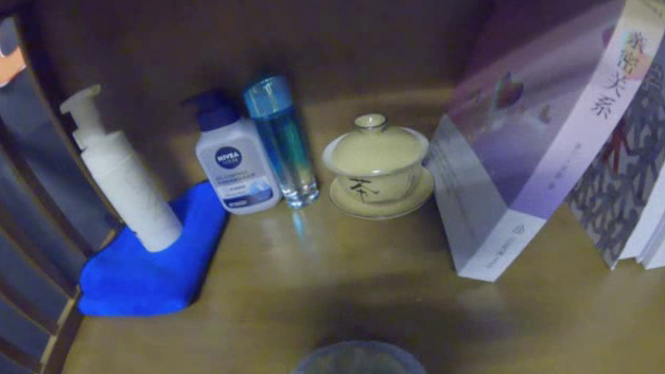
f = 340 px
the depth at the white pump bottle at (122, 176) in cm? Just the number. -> 24.3
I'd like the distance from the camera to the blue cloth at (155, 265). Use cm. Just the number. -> 24.6
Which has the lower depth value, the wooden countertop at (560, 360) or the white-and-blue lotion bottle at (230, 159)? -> wooden countertop
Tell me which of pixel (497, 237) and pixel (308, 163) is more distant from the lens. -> pixel (308, 163)
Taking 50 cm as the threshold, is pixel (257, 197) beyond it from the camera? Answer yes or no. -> no
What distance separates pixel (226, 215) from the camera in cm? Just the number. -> 31.6
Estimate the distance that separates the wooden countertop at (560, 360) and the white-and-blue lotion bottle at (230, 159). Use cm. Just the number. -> 28.7
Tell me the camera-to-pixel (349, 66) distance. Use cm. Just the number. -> 26.0
